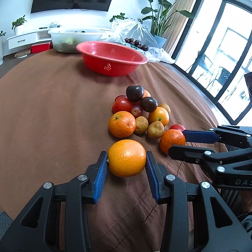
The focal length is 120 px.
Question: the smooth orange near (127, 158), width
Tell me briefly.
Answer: Close to 1.4 inches.

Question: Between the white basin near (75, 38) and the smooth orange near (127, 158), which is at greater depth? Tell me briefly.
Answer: Probably the white basin.

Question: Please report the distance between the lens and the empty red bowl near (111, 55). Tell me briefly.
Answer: Close to 13.8 inches.

